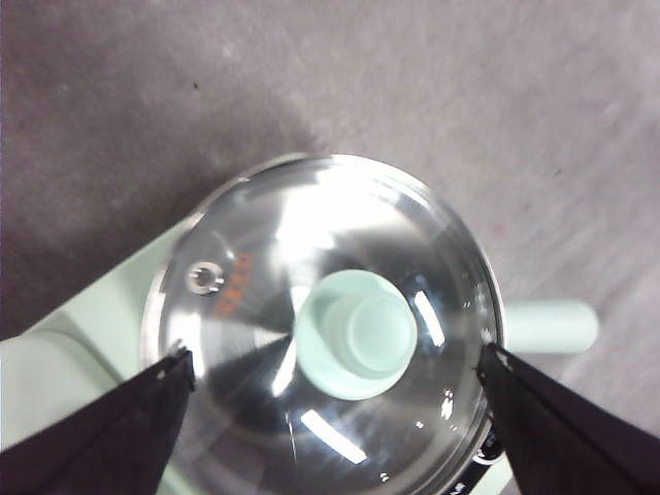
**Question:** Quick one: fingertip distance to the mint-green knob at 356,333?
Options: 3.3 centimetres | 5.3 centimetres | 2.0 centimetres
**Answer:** 3.3 centimetres

